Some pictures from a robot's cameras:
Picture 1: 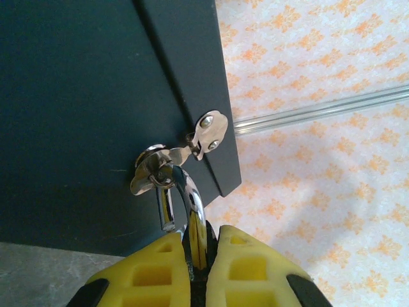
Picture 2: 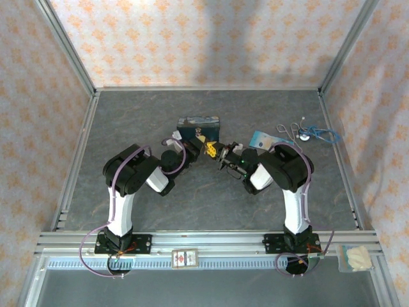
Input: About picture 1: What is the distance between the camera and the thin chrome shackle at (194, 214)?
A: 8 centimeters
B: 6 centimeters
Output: A
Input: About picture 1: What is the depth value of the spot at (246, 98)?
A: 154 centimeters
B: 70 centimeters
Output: B
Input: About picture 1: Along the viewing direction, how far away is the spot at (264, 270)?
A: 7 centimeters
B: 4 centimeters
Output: A
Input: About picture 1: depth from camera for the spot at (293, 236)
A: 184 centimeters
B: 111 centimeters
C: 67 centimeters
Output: C
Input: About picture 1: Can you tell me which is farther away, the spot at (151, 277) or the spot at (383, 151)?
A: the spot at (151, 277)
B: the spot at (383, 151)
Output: B
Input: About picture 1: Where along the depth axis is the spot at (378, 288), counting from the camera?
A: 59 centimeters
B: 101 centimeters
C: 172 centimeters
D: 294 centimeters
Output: A
